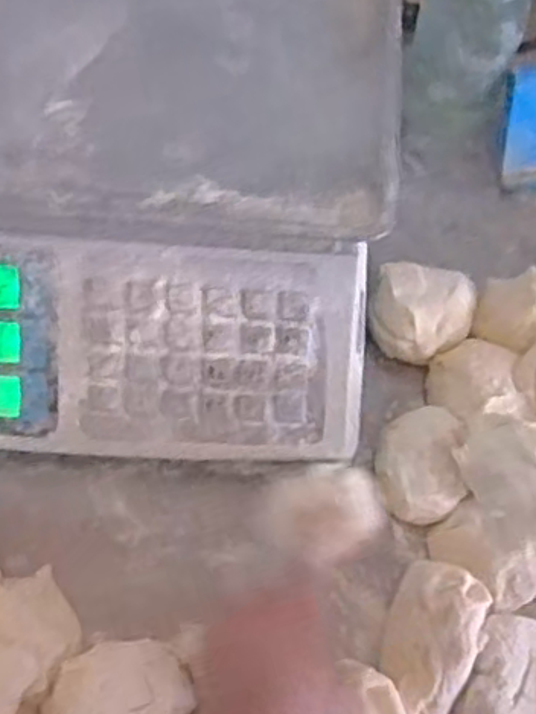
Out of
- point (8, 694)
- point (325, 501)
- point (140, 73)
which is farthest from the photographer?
point (140, 73)

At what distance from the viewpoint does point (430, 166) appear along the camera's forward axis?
63.7 centimetres

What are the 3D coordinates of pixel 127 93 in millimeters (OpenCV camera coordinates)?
(-80, -147, 537)

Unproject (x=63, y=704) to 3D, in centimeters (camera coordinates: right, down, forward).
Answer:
(-11.0, 18.6, 44.9)

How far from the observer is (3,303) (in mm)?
519

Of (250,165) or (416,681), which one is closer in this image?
(416,681)

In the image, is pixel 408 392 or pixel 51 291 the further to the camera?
pixel 408 392

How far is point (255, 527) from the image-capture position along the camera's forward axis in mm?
509

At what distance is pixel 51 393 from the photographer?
1.700 ft

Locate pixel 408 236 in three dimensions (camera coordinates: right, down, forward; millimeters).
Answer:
(95, -78, 610)

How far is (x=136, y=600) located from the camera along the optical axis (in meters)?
0.501

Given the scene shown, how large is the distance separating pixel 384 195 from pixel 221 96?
11.2 cm

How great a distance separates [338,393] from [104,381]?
13.7 cm

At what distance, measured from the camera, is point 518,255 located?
0.607 meters

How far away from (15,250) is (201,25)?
0.172 m

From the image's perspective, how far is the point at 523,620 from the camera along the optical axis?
0.473 meters

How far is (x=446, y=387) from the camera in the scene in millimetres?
550

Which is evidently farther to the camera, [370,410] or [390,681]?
[370,410]

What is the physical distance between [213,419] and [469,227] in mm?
232

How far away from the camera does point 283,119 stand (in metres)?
0.527

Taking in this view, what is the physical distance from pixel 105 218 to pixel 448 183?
0.265 m

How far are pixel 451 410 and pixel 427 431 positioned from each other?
0.116 feet

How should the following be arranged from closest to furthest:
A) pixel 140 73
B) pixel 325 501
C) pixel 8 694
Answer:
pixel 8 694, pixel 325 501, pixel 140 73
